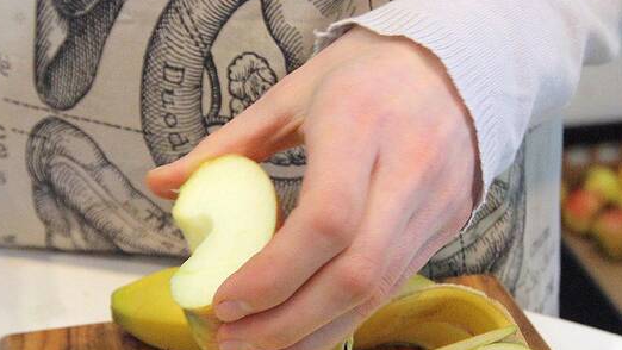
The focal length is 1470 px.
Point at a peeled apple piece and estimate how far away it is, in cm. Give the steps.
Position in the image: (218, 235)
Edges: (193, 337), (238, 157)
Apparent size = √((238 − 193)² + (337 − 157)²) = 186 px
Real size ≈ 6.7 cm
Depth = focal length × real size / apparent size = 1470 × 6.7 / 186 = 53.0 cm
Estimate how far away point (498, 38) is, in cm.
52.9
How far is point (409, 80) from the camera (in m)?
0.506
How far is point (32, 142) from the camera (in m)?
0.709
